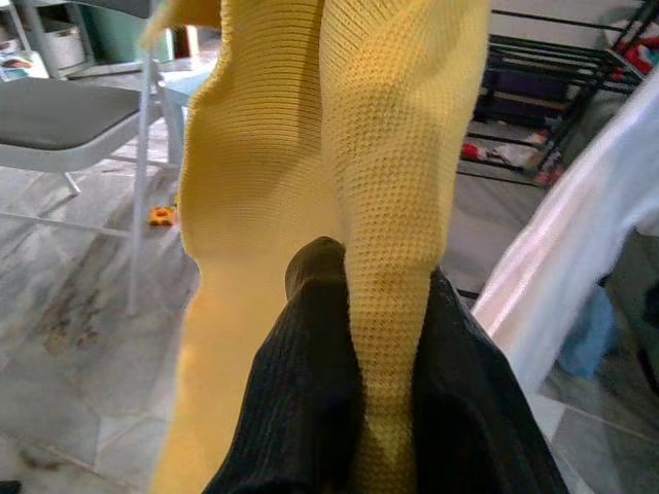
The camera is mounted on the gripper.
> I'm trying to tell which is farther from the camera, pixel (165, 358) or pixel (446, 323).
Pixel (165, 358)
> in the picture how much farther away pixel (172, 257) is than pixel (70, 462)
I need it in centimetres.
Approx. 39.1cm
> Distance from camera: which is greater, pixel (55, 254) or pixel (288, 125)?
Pixel (55, 254)
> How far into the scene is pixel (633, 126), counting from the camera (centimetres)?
Approx. 39.3cm
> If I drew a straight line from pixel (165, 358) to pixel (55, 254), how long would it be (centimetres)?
Approx. 48.2cm
